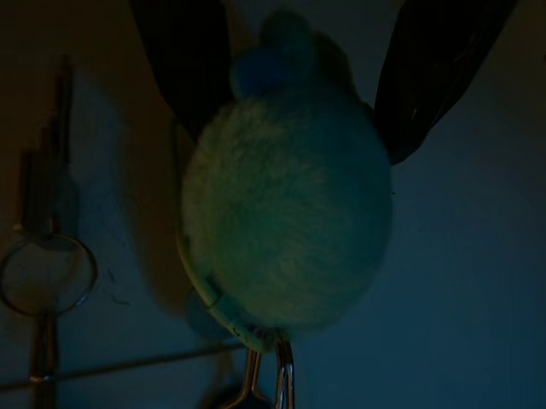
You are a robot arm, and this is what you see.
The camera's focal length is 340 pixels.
Guess how far point (251, 90) is from the lens. Give it in mm. No need to be exact. Reply in plain English.
It's roughly 68 millimetres from the lens.
What distance is the plush located at (286, 247) from the camera at (mm)? No need to be exact. Reply in plain English.
Depth: 65 millimetres.
Say the depth of point (224, 236). Give it in mm. No need to be exact. Reply in plain English.
It's roughly 69 millimetres from the lens.
Tell me how far into the scene point (296, 46) sits, measured from the camera. Give it in mm. No need to be exact. Reply in plain English.
Its depth is about 68 millimetres.
What's the range from the camera to point (308, 160) (mm)? No need to be exact. Reply in plain English.
About 69 millimetres.
At what distance from the camera does point (231, 281) appear (mm)? No need to be exact. Reply in plain English.
It's roughly 72 millimetres from the lens.
